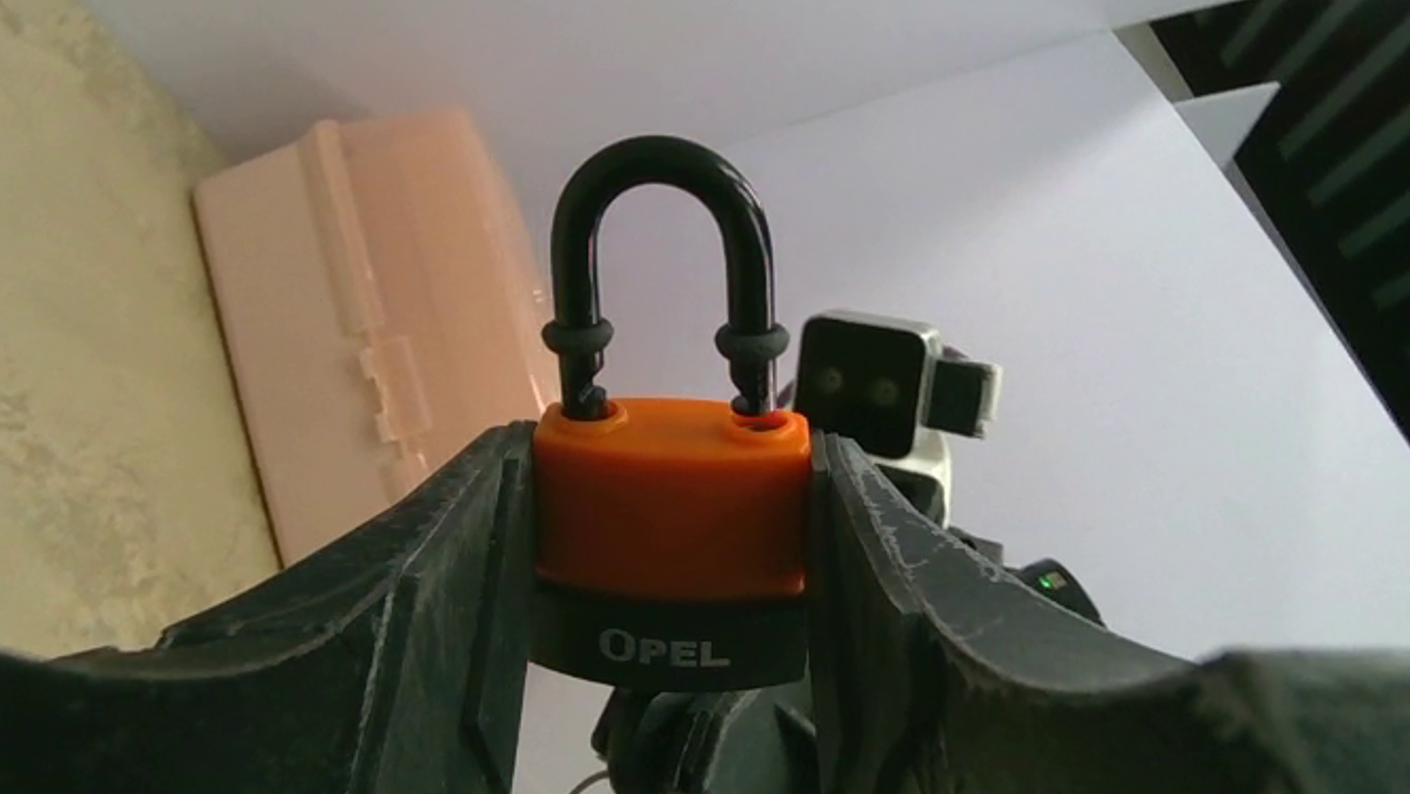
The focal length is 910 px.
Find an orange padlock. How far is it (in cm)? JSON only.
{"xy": [670, 477], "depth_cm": 12.6}
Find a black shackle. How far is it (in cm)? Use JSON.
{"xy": [646, 159], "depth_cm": 12.4}
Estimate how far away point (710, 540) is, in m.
0.126
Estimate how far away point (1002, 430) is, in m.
0.850
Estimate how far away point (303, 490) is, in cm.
62.5
